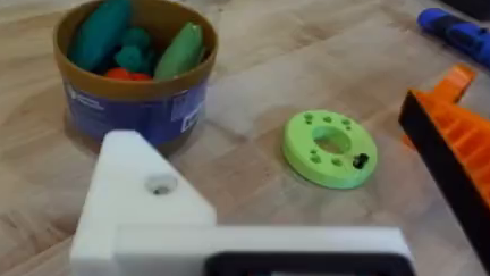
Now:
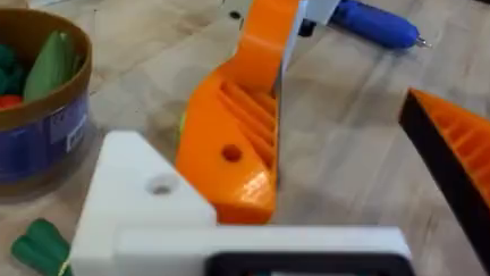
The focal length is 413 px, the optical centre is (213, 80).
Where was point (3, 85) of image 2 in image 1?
[138, 64]
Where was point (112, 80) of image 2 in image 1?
[227, 76]
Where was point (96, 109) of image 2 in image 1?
[210, 100]
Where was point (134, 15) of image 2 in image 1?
[255, 19]
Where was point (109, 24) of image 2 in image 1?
[231, 25]
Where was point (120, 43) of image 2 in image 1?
[239, 44]
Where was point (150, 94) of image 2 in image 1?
[260, 96]
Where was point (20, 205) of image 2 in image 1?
hidden
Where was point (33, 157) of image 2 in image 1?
[154, 130]
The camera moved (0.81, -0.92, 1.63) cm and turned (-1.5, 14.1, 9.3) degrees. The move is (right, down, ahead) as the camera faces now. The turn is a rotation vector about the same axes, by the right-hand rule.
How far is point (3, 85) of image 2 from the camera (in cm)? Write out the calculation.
In image 1: (138, 64)
Lens distortion: small
Corrected for the turn = (138, 64) rotated by (1.5, -14.1, -9.3) degrees = (23, 73)
Shift in x = 23 − 3 = 20 px
Pixels from centre = 23 − 213 = -190 px
Depth = (focal length × move right − pixels from centre × move ahead) / shift = (413 × 0.81 − (-190) × 1.63) / 20 = (334.53 − (-309.7)) / 20 = 644.23 / 20 = 32.2 cm
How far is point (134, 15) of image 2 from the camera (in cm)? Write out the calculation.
In image 1: (255, 19)
Lens distortion: small
Corrected for the turn = (255, 19) rotated by (1.5, -14.1, -9.3) degrees = (142, 10)
Shift in x = 142 − 134 = 8 px, too small to triangulate
Depth by eye ≈ 57.9 cm
